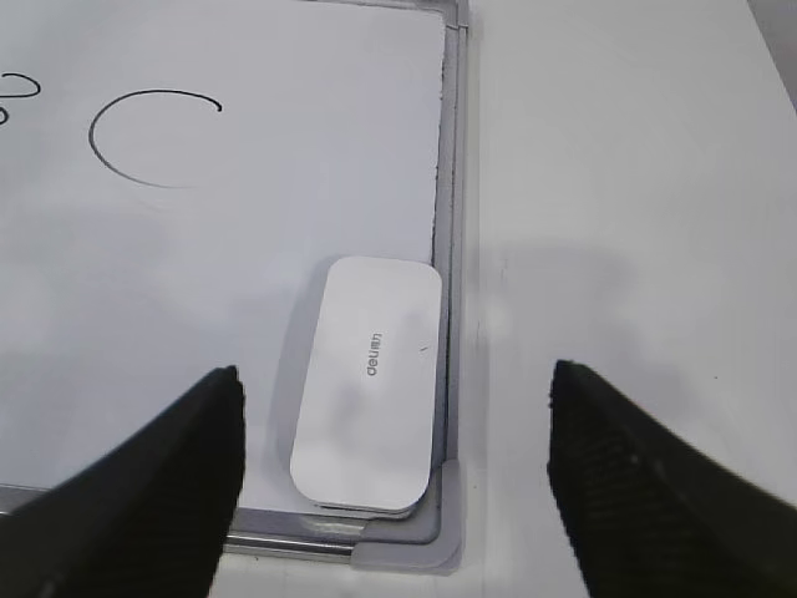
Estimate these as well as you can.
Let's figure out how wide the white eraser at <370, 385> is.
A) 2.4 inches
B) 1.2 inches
A)

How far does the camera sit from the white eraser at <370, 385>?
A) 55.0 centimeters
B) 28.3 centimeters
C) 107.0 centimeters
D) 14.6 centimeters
B)

